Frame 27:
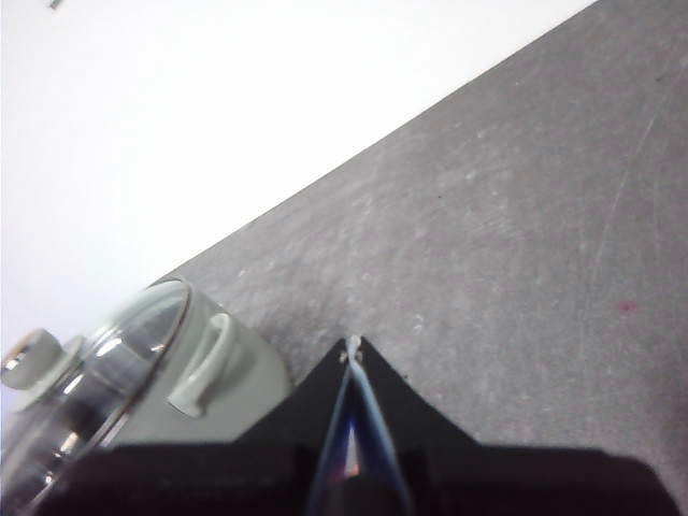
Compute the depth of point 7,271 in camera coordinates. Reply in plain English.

Point 7,271 appears at a camera distance of 1.099 m.

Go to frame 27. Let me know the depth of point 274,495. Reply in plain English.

Looking through the camera, point 274,495 is about 0.052 m away.

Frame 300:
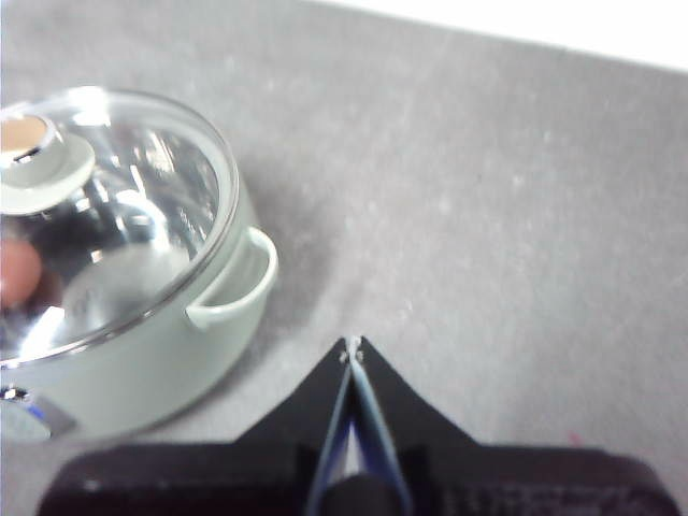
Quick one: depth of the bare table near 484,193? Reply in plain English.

Relative to the camera, the bare table near 484,193 sits at a depth of 0.509 m.

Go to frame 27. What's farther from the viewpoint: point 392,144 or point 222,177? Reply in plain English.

Of point 392,144 and point 222,177, the more distant from the viewpoint is point 222,177.

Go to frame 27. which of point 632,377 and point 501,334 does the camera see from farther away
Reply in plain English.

Of point 632,377 and point 501,334, the more distant from the viewpoint is point 501,334.

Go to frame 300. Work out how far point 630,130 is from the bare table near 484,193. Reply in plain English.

In the real scene, point 630,130 and the bare table near 484,193 are separated by 0.205 m, point to point.

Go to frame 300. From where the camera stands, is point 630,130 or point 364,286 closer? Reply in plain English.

Between point 630,130 and point 364,286, the one that comes first in depth is point 364,286.

